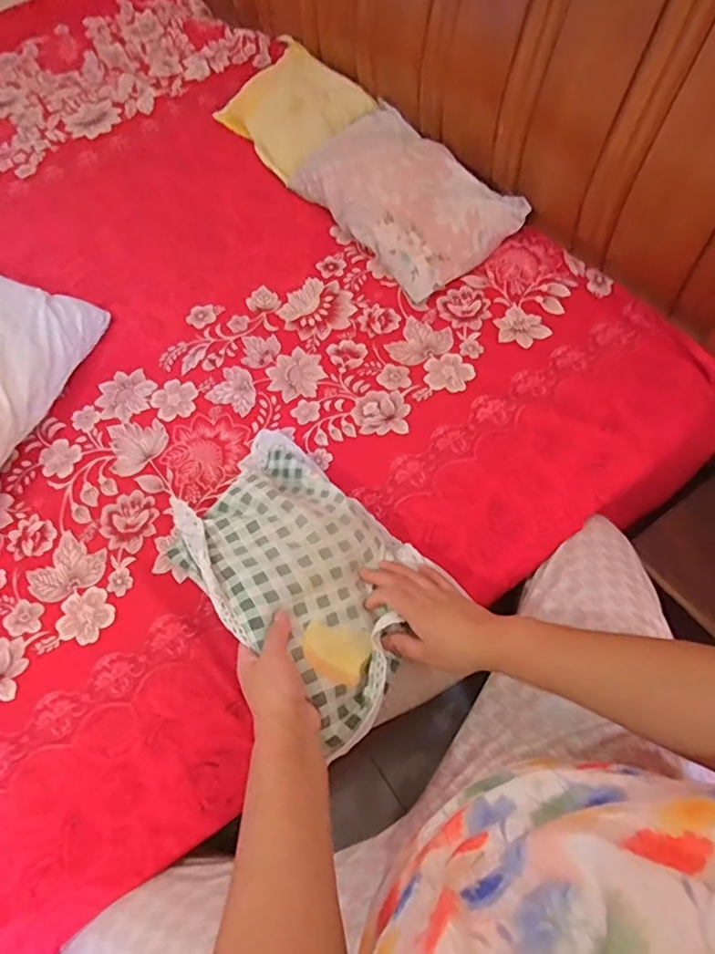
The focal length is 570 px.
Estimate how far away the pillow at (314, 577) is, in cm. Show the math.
Edges: (253, 441), (456, 681)
True size ~ 35.4 cm
Size in the image = sqrt((456 - 253)**2 + (681 - 441)**2) = 314 px
Distance from the camera = focal length * true size / size in the image = 570 * 35.4 / 314 = 64.3 cm
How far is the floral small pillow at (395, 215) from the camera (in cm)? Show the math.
Edges: (338, 132), (480, 265)
True size ~ 33.0 cm
Size in the image = sqrt((480 - 338)**2 + (265 - 132)**2) = 195 px
Distance from the camera = focal length * true size / size in the image = 570 * 33.0 / 195 = 96.5 cm
